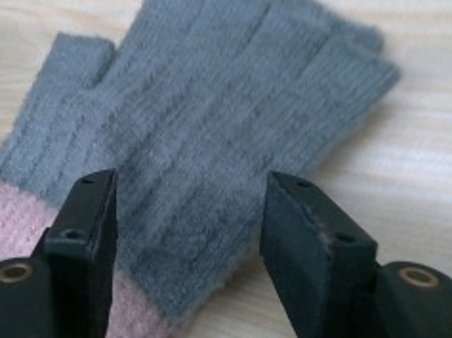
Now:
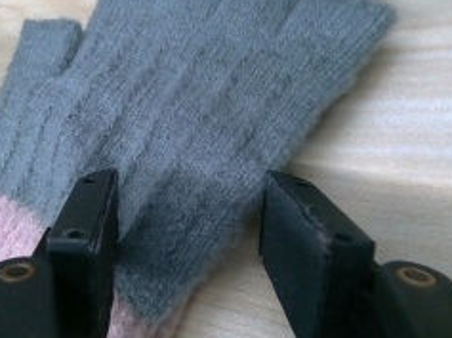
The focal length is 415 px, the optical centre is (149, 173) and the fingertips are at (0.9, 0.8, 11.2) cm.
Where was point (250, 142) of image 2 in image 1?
[268, 166]
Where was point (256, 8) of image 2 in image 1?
[281, 54]
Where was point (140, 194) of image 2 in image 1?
[164, 205]
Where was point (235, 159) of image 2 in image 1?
[253, 180]
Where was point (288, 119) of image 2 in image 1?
[304, 150]
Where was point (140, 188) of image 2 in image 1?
[163, 200]
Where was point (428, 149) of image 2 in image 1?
[413, 192]
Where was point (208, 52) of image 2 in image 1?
[235, 86]
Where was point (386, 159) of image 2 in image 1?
[378, 197]
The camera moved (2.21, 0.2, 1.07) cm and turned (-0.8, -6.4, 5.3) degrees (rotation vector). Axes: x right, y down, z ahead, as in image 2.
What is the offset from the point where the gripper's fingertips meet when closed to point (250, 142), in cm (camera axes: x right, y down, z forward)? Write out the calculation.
Match in image 1: (268, 166)
Lens distortion: small
Corrected for the turn = (268, 166) rotated by (0.8, 6.4, -5.3) degrees = (319, 146)
Disparity in x = 319 - 250 = 69 px
Pixels from centre = 319 - 149 = 170 px
Depth = (focal length * move right - pixels from centre * move ahead) / disparity = (415 * 2.21 - 170 * 1.07) / 69 = (917.15 - 181.9) / 69 = 735.25 / 69 = 10.7 cm
Right of the camera = (x - centre x) * depth / focal length = (250 - 149) * 10.7 / 415 = 2.6 cm
Down from the camera = (y - centre y) * depth / focal length = (142 - 173) * 10.7 / 415 = -0.8 cm
From the fingertips = (right, down, depth) - fingertips = (2.6, -0.8, 10.7) - (0.9, 0.8, 11.2) = (1.7, -1.6, -0.5) cm
Would the fingertips close on that exact spot? maybe
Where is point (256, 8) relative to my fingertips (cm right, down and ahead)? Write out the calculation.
Match in image 1: (281, 54)
Lens distortion: small
Corrected for the turn = (281, 54) rotated by (0.8, 6.4, -5.3) degrees = (322, 28)
Disparity in x = 322 - 256 = 66 px
Pixels from centre = 322 - 149 = 173 px
Depth = (focal length * move right - pixels from centre * move ahead) / disparity = (415 * 2.21 - 173 * 1.07) / 66 = (917.15 - 185.11) / 66 = 732.04 / 66 = 11.1 cm
Right of the camera = (x - centre x) * depth / focal length = (256 - 149) * 11.1 / 415 = 2.9 cm
Down from the camera = (y - centre y) * depth / focal length = (8 - 173) * 11.1 / 415 = -4.4 cm
From the fingertips = (right, down, depth) - fingertips = (2.9, -4.4, 11.1) - (0.9, 0.8, 11.2) = (2.0, -5.2, -0.1) cm
Would the fingertips close on that exact spot? no
